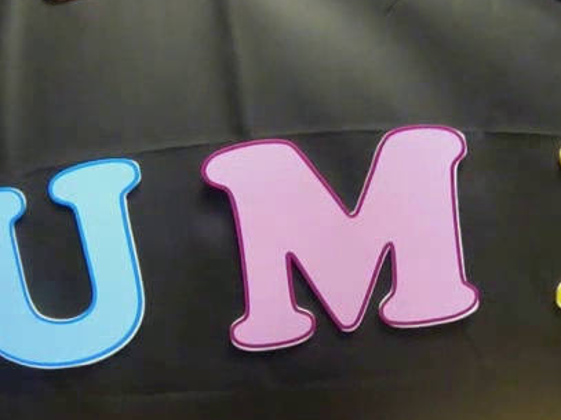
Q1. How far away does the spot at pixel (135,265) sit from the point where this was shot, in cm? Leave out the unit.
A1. 56.5

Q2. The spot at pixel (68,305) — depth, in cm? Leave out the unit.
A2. 55.4

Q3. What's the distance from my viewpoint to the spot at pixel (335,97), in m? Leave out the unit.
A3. 0.592

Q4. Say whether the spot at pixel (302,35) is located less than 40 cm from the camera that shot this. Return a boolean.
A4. False

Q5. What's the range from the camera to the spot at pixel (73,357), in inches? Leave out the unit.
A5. 21.8

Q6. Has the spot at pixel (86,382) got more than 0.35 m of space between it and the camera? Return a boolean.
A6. True

